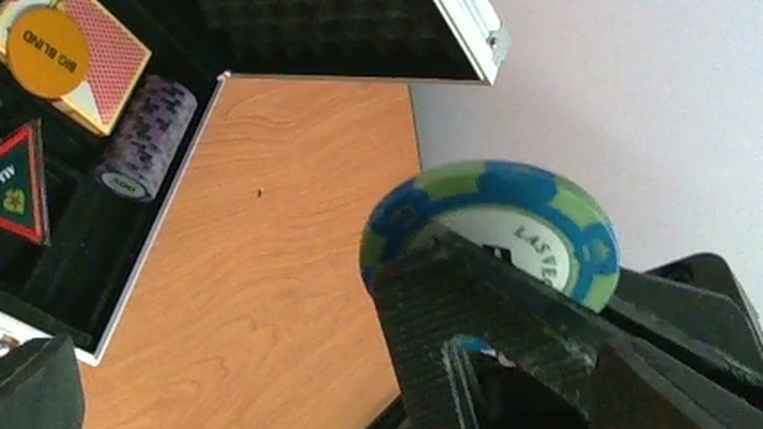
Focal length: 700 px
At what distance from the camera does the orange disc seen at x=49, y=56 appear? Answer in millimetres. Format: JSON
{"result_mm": 380}
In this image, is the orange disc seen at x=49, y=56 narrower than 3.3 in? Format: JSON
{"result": true}
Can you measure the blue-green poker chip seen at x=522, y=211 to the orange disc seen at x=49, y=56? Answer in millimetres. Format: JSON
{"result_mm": 337}
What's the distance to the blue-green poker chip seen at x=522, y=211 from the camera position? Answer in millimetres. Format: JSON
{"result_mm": 100}
